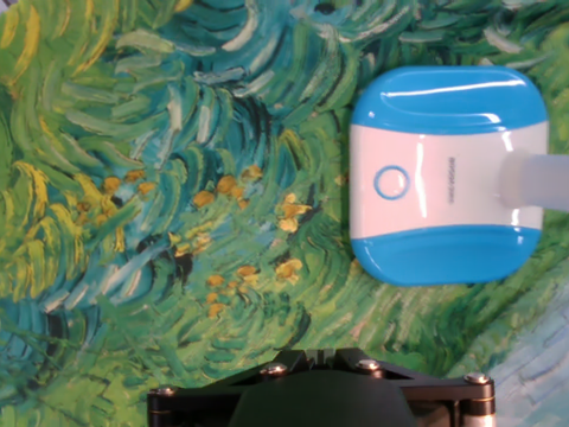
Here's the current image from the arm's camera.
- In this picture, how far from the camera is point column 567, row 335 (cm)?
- About 45.5 centimeters
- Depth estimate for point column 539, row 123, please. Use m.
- About 0.399 meters
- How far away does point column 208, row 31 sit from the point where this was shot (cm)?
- About 39.8 centimeters
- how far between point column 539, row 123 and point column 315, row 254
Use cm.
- About 20.0 centimeters
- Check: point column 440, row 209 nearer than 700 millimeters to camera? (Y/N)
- Y
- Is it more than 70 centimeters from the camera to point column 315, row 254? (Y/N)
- N
